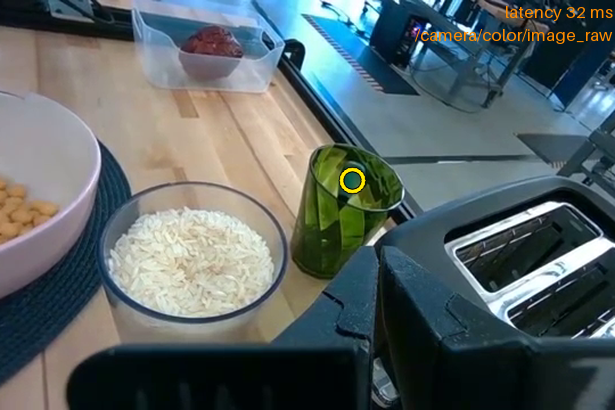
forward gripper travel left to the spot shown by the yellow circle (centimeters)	18
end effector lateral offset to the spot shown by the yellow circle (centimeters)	left by 1
